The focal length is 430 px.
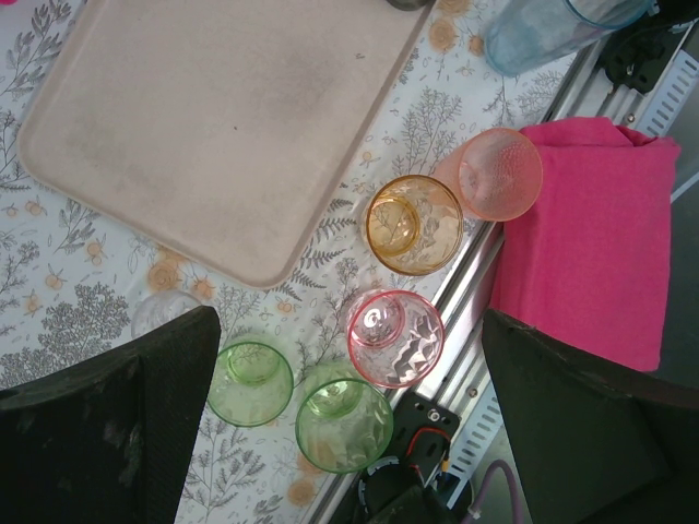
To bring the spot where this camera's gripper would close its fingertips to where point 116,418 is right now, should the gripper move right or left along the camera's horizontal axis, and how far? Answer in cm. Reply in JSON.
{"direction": "left", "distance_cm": 4.7}

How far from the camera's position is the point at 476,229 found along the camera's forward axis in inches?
18.03

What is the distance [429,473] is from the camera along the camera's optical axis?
0.456 meters

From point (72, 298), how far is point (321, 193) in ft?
0.842

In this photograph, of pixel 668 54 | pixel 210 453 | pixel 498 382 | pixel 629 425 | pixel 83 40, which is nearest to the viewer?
pixel 629 425

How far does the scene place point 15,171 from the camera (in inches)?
15.13

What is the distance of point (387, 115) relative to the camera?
0.432 meters

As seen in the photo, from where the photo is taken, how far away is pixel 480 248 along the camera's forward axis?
0.460 metres

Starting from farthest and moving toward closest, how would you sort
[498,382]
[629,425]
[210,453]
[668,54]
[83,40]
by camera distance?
[668,54], [210,453], [83,40], [498,382], [629,425]

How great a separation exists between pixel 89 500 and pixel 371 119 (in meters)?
0.404

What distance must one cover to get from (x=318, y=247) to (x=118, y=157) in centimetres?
20.4

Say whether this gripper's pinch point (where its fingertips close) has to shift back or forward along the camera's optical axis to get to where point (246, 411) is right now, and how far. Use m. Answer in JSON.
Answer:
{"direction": "forward", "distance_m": 0.232}

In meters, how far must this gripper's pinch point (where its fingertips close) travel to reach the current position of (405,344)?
0.283

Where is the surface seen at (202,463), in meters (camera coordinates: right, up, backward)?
(-0.146, -0.205, -0.433)

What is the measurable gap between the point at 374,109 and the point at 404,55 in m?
0.063

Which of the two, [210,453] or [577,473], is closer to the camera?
[577,473]

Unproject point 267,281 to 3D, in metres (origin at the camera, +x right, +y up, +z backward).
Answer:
(-0.077, -0.018, -0.424)

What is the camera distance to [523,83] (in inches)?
17.78

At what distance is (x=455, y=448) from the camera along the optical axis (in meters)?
0.475

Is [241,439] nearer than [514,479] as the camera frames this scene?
Yes

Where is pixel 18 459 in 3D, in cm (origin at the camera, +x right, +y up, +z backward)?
(-4.7, -2.8, -6.0)

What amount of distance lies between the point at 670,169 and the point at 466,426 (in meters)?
0.345

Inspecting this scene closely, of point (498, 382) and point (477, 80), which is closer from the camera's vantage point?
point (498, 382)

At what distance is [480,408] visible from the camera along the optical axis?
475mm

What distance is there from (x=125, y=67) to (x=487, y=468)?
556mm

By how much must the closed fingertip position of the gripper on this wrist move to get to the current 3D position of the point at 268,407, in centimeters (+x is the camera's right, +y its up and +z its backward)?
(-7.0, -11.0, -23.0)

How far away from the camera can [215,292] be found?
16.57 inches
